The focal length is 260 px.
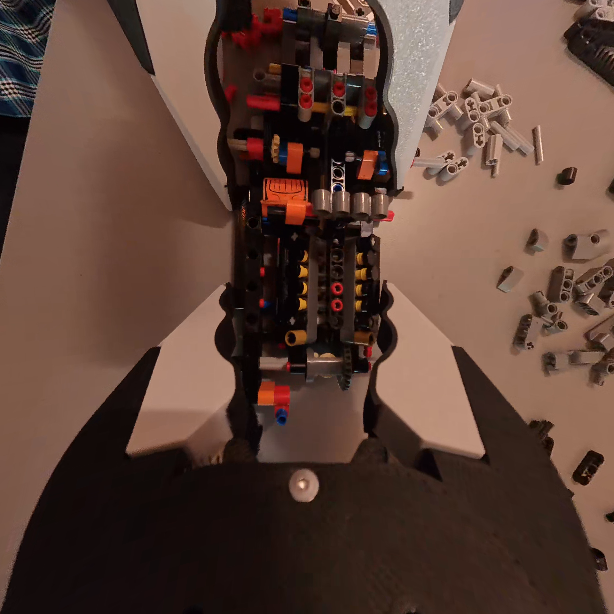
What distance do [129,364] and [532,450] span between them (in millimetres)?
178

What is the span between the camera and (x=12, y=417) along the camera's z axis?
14.2 centimetres

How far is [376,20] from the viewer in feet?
0.320

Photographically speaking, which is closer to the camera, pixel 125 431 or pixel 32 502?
pixel 125 431

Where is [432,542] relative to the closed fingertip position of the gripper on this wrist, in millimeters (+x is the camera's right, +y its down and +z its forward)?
(20, 54, -110)

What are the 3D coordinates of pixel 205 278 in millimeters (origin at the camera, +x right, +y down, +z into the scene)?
(-60, -17, 153)

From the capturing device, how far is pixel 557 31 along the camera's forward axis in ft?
0.566

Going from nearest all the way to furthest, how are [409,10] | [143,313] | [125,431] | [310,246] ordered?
[125,431], [409,10], [310,246], [143,313]

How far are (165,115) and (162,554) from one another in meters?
0.198

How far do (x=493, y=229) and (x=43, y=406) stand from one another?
0.951 feet

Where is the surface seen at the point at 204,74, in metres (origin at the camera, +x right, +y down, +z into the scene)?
(-0.037, -0.084, 0.093)

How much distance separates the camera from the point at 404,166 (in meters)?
0.128

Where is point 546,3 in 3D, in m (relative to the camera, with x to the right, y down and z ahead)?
(0.160, -0.203, 0.172)

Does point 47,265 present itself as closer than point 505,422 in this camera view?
No

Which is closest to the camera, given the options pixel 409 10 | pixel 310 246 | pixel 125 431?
pixel 125 431

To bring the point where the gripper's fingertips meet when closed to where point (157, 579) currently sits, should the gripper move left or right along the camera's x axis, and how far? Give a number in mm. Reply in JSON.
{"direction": "left", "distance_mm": 23}

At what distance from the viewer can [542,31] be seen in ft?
0.563

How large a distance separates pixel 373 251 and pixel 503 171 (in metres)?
0.117

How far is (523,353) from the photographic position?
167 mm

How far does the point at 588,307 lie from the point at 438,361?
0.528 ft

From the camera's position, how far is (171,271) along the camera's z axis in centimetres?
15.1

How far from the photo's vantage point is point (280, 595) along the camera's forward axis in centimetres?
3.8

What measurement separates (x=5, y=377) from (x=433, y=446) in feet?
0.699

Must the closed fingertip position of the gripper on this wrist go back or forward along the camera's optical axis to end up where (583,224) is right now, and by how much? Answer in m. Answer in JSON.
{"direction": "forward", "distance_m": 0.019}

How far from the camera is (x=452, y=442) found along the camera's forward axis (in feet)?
0.199

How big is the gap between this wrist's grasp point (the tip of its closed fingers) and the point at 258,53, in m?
0.143

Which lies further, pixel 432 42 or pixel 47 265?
pixel 47 265
